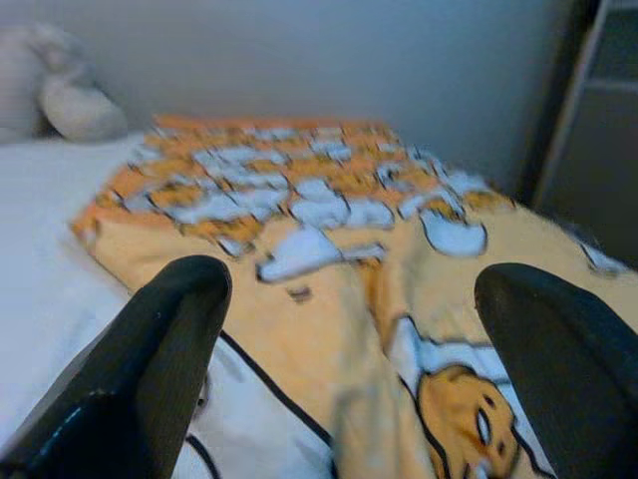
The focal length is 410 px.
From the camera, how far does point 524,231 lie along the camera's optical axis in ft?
2.163

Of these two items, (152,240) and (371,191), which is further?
(371,191)

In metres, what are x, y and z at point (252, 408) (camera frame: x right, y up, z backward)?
(-0.055, -0.132, -0.315)

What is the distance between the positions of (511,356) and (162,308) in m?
0.074

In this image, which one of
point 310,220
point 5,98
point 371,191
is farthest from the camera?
point 5,98

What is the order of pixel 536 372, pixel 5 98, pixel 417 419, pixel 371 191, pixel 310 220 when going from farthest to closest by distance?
pixel 5 98, pixel 371 191, pixel 310 220, pixel 417 419, pixel 536 372

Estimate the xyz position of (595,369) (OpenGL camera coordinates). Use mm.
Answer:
(44, -21, -64)

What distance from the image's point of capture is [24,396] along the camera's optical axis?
35.9 cm

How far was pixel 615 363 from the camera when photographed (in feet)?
0.204

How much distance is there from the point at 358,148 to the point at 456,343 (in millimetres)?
808

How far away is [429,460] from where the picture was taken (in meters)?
0.304

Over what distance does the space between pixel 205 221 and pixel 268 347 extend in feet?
1.222

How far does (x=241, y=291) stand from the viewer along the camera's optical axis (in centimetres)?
41.5

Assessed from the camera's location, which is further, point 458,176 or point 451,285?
point 458,176

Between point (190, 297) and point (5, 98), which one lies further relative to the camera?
point (5, 98)

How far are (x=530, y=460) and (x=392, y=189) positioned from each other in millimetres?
574

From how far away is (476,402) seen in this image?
0.360 m

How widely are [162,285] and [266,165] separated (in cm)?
91.8

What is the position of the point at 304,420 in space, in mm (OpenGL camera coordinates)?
(-14, -134, -299)

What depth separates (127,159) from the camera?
3.293ft

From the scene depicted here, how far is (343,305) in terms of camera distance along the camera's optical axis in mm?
380

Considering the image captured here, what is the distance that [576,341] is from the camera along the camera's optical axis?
69mm

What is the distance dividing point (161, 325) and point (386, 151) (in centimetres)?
108.2
